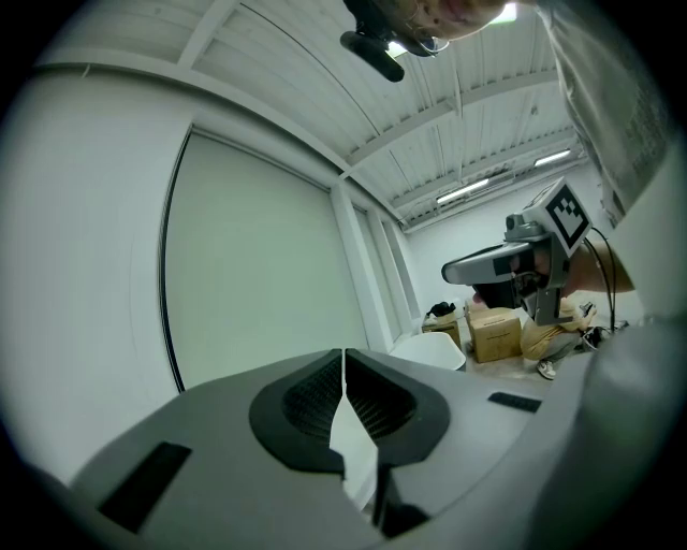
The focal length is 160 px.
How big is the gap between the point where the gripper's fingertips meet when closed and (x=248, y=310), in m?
0.834

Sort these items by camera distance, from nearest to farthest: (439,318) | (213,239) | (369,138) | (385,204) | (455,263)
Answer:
(455,263) → (213,239) → (369,138) → (439,318) → (385,204)

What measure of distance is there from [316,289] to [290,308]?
11.42 inches

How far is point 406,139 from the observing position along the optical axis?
1395 millimetres

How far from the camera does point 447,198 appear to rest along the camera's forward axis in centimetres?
273.1

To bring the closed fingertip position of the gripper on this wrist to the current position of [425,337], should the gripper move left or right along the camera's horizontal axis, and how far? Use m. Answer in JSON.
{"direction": "right", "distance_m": 0.953}

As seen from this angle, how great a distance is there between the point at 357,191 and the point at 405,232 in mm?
2453

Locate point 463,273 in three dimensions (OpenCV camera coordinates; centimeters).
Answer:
(14.1, -0.2, 16.8)

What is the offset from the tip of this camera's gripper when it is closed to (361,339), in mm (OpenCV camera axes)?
(158, 582, 1404)

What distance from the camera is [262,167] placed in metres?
1.086

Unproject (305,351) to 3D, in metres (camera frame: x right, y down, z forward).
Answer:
(-0.248, 0.491, 0.965)

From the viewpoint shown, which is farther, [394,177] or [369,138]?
[394,177]

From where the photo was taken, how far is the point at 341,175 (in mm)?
1776

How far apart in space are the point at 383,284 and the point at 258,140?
7.376ft

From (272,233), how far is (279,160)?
29.94 inches

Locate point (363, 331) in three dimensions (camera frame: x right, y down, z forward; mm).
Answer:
(194, 574, 1589)

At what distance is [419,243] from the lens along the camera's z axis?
13.720ft

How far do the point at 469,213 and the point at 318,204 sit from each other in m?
4.100

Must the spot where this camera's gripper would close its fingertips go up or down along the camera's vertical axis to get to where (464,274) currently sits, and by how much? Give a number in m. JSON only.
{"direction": "up", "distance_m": 0.054}

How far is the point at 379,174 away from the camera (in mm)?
2204

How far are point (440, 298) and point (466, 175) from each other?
9.630 ft

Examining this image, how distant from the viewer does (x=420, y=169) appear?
223.6 cm

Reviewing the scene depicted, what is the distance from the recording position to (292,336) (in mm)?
930

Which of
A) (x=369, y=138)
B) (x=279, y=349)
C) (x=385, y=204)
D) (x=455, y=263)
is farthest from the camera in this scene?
(x=385, y=204)

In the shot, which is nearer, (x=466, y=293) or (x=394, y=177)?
(x=394, y=177)

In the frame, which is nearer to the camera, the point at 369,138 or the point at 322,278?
the point at 322,278

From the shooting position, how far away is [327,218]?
1.663 metres
